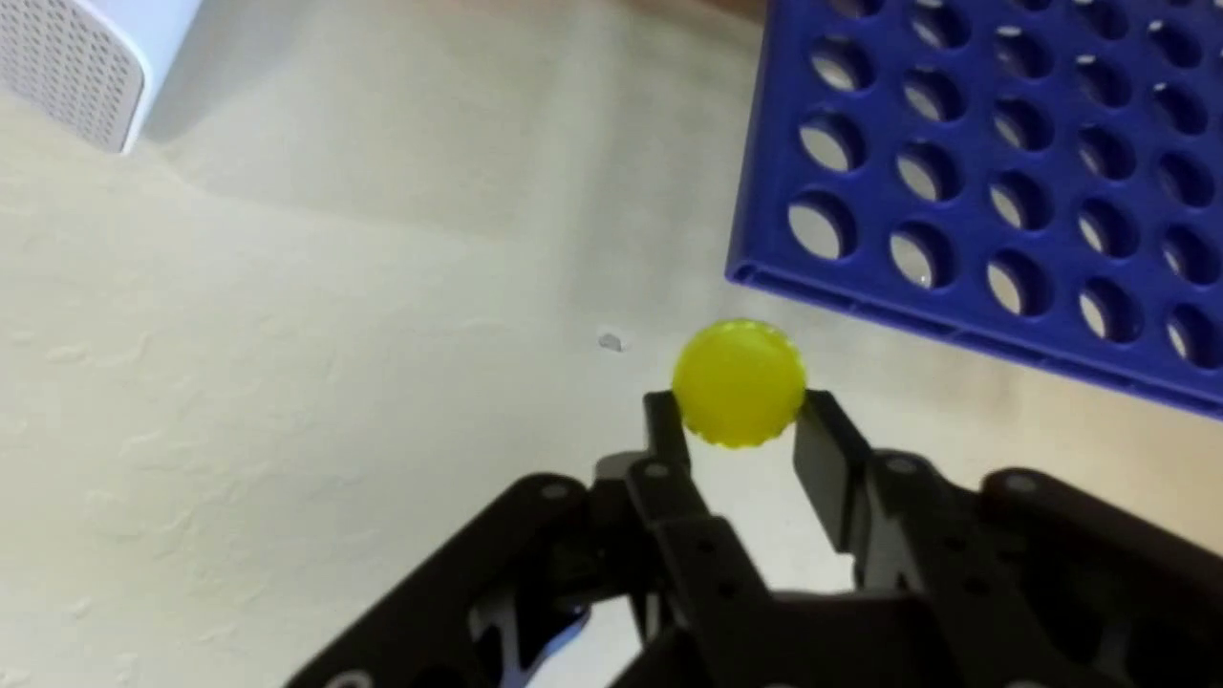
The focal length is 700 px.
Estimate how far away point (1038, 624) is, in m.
0.080
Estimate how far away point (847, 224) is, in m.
0.220
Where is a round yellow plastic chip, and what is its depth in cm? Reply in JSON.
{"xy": [740, 376], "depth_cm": 15.8}
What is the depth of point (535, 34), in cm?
39.1
